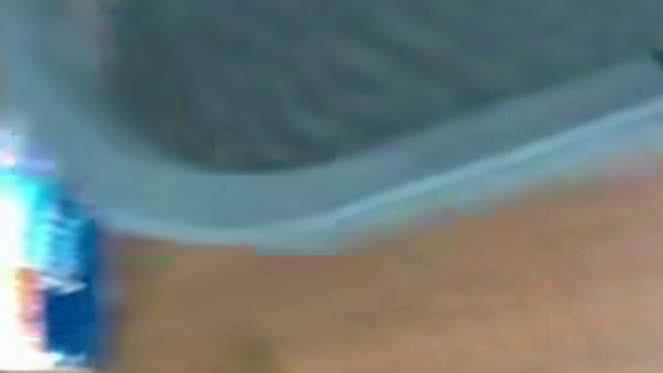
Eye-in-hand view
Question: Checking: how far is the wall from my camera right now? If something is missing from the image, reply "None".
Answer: None

